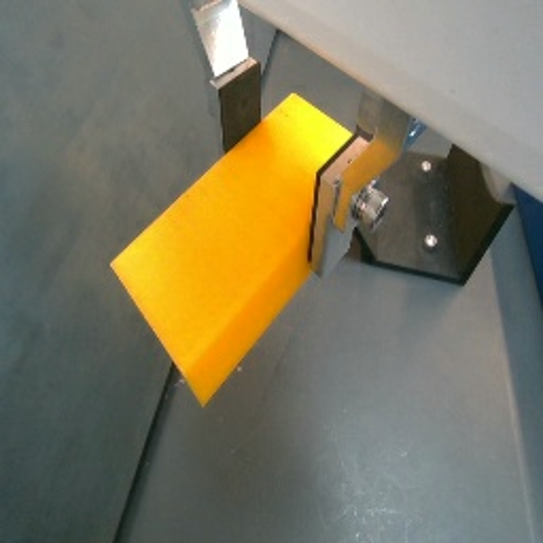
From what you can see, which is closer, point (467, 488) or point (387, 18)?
point (387, 18)

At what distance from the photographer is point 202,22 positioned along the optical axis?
0.128 meters

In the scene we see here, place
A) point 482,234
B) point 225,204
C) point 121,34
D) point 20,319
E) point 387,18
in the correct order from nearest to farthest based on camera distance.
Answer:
point 387,18 < point 225,204 < point 20,319 < point 482,234 < point 121,34

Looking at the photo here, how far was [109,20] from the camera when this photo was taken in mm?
275

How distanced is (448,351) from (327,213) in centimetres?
19.5

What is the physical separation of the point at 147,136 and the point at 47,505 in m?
0.205

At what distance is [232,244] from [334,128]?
0.212 ft

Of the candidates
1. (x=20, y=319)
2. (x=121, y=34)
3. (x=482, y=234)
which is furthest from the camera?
(x=121, y=34)

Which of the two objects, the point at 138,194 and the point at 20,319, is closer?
the point at 20,319

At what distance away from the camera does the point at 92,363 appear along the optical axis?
0.208 meters

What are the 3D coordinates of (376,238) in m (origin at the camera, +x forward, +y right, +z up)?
(0.297, 0.100, 0.022)

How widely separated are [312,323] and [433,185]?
17.2cm

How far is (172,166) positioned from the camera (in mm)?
286

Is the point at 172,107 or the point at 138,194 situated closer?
the point at 138,194

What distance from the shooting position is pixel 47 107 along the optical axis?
225 mm

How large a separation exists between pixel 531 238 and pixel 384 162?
0.283m

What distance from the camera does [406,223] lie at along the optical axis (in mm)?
307

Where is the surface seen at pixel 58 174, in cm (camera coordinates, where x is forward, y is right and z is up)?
(21.9, -13.8, 4.8)

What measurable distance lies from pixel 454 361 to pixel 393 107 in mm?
213

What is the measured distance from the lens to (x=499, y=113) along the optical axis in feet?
0.187

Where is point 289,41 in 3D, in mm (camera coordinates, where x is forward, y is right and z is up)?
(468, 35, 246)

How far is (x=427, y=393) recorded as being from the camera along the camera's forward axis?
0.798ft

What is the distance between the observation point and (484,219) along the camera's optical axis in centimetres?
24.9
